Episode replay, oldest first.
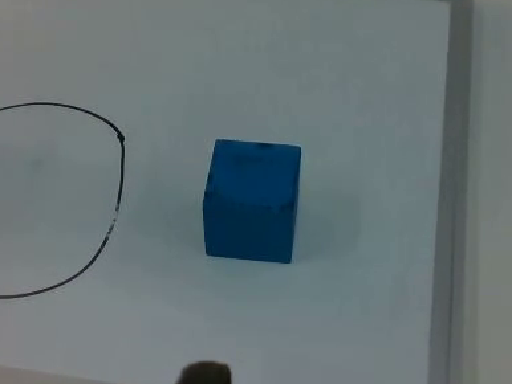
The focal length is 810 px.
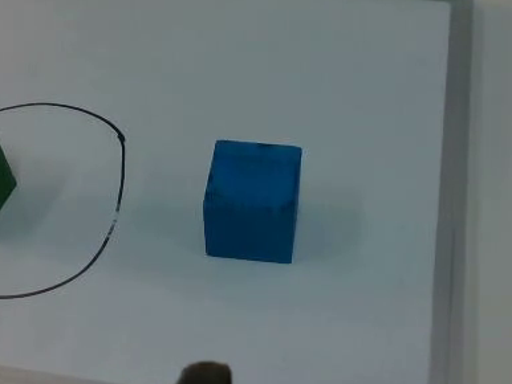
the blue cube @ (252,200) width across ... 50 millimetres
